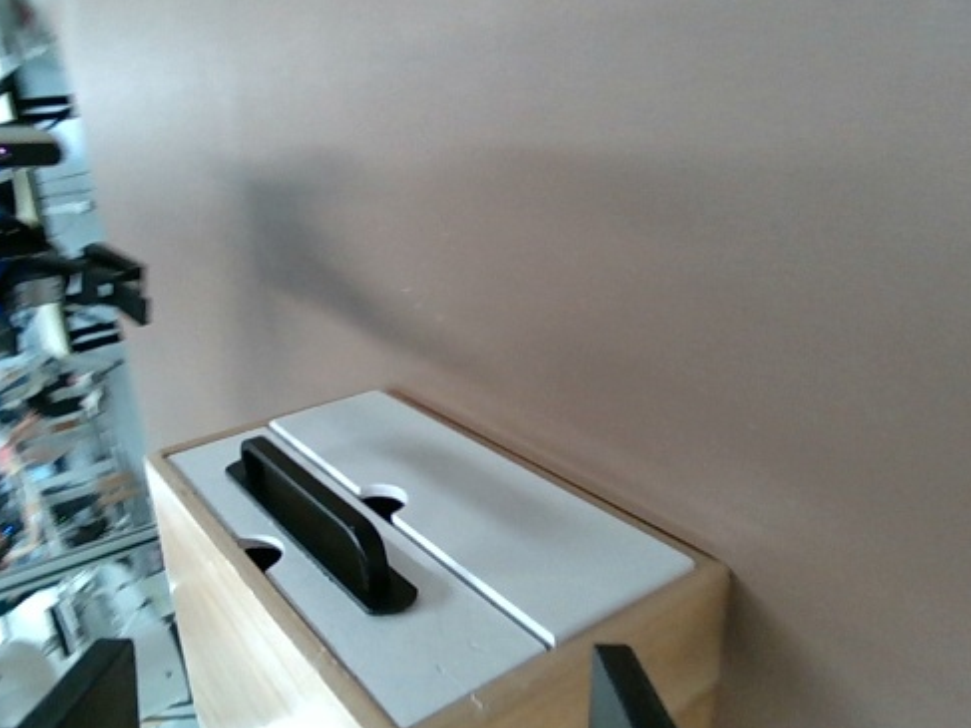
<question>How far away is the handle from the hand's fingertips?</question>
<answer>25.6cm</answer>
